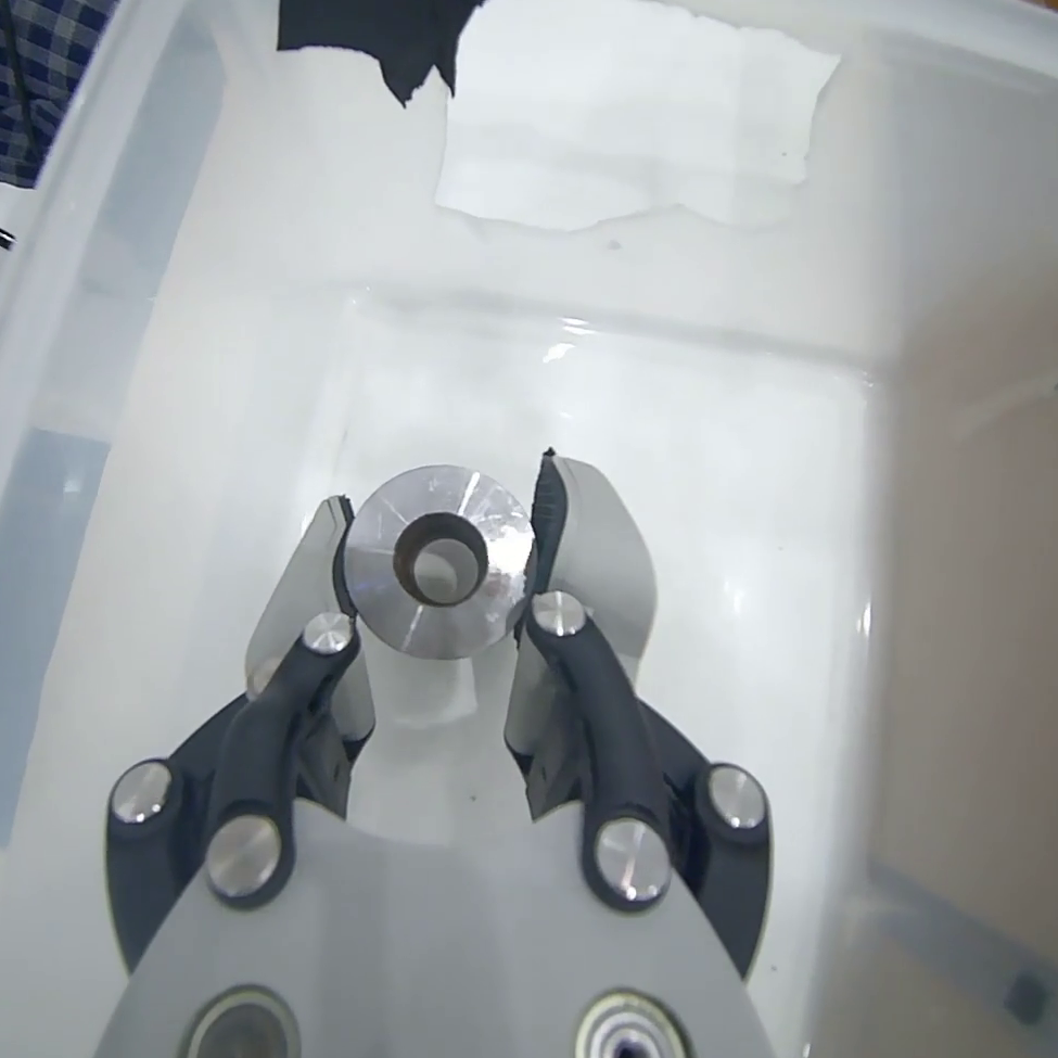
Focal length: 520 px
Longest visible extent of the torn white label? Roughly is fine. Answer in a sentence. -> The longest visible dimension of the torn white label is 7 centimeters.
